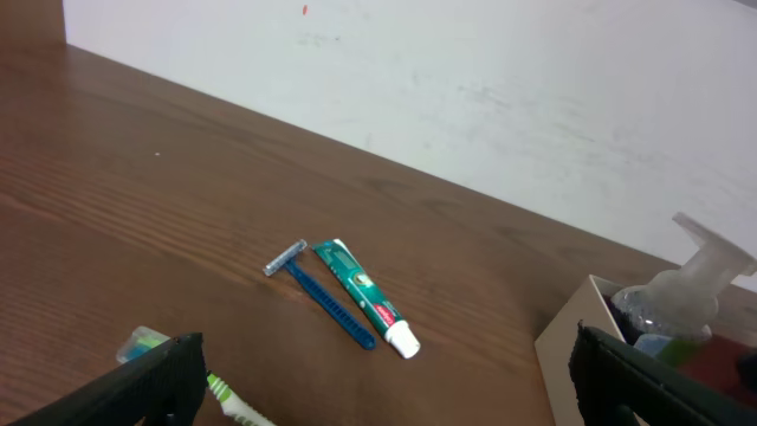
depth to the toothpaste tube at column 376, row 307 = 32.0 cm
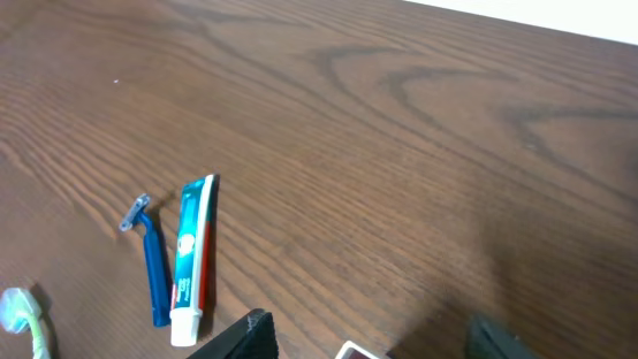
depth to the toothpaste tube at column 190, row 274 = 28.1 cm
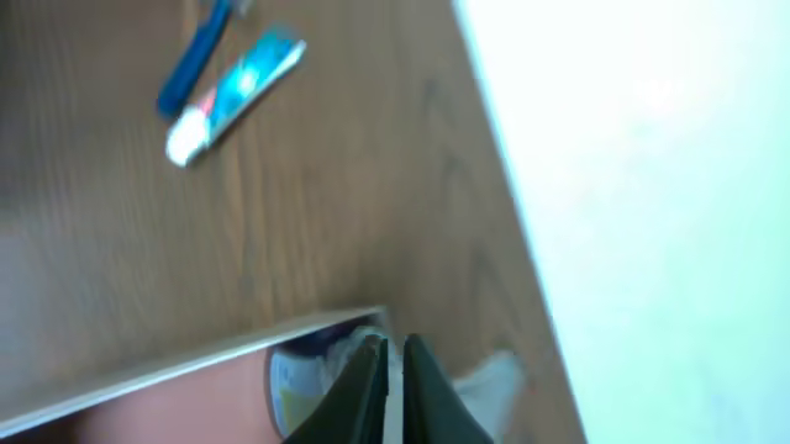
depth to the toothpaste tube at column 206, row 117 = 26.8 cm
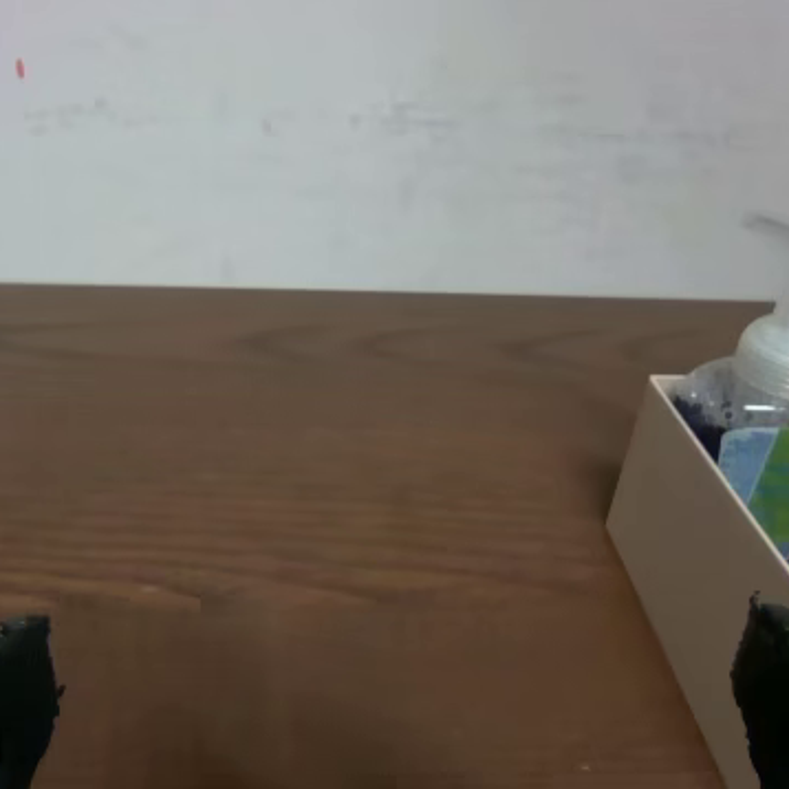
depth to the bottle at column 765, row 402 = 28.9 cm
